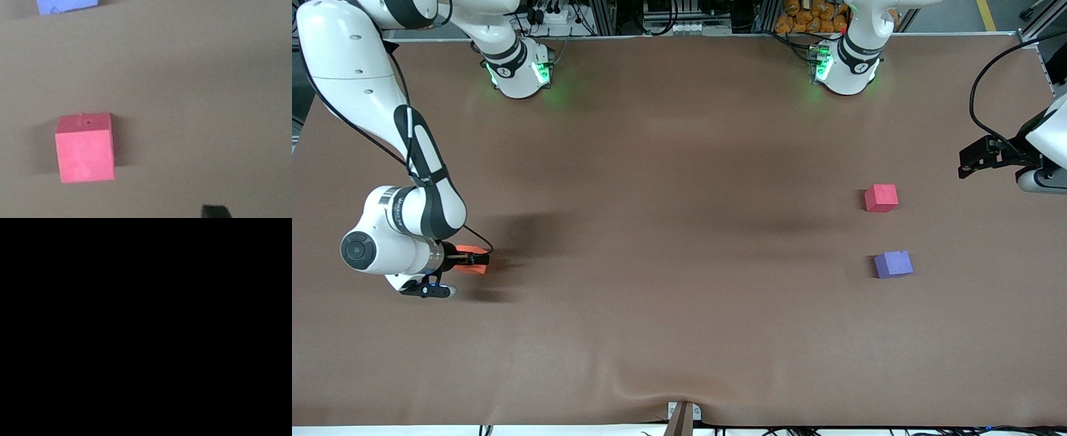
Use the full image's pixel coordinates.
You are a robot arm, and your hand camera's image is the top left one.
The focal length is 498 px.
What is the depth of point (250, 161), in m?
0.600
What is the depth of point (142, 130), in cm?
60.0
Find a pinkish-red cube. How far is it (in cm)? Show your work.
Pixel: (84, 149)
Opposite edges: (82, 113), (86, 181)
Size in the image = sqrt((86 - 82)^2 + (181 - 113)^2) = 68 px
Physical size: about 7.9 cm
Depth = focal length * physical size / size in the image = 498 * 7.9 / 68 = 57.9 cm
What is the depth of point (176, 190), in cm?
61.2
